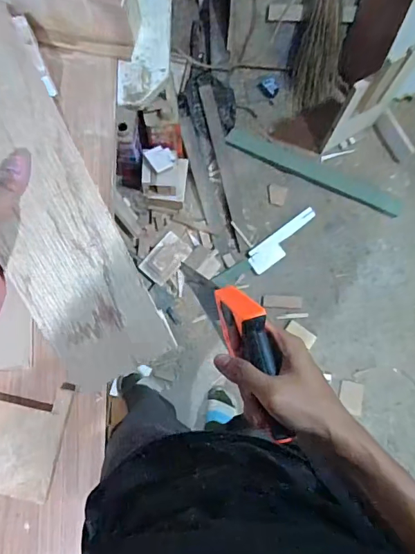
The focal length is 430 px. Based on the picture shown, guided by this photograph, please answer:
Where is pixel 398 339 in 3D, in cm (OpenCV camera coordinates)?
(63.4, 21.1, 142.0)

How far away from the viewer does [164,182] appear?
139.0 cm

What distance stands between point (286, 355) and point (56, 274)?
0.203m

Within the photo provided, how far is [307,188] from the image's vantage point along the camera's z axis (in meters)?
1.511

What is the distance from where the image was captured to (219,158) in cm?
149.2

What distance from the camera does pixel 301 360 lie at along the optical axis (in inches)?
14.18

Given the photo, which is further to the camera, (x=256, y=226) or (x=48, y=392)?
(x=256, y=226)

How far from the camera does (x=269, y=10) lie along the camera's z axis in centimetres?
145.4

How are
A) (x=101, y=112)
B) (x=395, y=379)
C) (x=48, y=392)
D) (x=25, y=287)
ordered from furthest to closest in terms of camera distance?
(x=395, y=379)
(x=101, y=112)
(x=48, y=392)
(x=25, y=287)

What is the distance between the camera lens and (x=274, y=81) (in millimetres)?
1549

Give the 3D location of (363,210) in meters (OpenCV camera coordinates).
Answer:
(0.525, -0.217, 1.497)

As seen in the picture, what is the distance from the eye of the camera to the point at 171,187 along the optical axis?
4.599ft

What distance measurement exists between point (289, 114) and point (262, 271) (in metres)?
0.549

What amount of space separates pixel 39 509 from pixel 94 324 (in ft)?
1.490

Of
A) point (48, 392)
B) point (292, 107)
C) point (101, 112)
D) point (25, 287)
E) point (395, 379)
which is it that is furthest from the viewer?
point (292, 107)

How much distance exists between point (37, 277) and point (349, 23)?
4.633 ft

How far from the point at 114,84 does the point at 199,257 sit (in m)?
0.718

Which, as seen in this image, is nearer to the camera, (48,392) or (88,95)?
(48,392)

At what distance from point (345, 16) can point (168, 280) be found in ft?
3.133

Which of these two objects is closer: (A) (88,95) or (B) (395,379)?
(A) (88,95)

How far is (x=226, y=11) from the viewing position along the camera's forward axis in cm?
155.0

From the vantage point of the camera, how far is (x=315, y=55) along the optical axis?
147.6cm

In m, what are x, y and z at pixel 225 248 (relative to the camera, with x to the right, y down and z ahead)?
(0.061, -0.087, 1.464)
